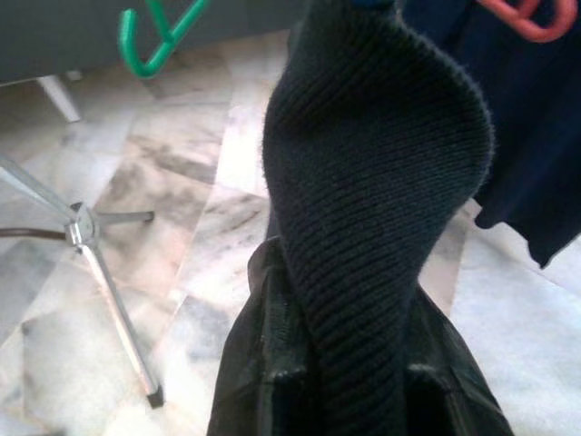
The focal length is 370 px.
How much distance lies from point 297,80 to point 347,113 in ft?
0.035

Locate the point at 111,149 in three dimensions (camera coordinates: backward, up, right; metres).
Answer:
(-1.062, 0.200, -0.528)

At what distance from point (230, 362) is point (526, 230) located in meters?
0.746

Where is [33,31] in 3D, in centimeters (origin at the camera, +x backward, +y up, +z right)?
(-85.1, 43.2, -60.2)

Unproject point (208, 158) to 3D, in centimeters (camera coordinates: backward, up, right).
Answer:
(-101.9, 16.6, -23.7)

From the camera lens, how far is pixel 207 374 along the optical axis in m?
0.712

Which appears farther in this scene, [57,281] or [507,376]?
[57,281]

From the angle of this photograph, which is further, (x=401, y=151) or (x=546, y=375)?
(x=546, y=375)

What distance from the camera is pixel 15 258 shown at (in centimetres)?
88.5

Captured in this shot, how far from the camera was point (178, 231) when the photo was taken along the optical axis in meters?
0.895

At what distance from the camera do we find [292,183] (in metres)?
0.065

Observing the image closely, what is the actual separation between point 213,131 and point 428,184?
3.538ft

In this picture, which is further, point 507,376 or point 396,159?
point 507,376

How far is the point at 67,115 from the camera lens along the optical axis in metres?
1.115

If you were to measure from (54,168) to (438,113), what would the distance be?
1200mm

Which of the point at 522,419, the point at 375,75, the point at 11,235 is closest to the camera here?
the point at 375,75

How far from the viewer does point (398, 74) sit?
2.36 inches

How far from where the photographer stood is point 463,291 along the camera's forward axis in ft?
2.532

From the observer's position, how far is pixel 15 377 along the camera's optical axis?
73.8 centimetres

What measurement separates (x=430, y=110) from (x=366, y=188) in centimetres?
1.7

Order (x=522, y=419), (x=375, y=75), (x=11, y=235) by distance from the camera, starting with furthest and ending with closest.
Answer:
(x=11, y=235)
(x=522, y=419)
(x=375, y=75)

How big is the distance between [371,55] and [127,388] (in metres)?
0.811

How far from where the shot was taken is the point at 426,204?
0.199 feet
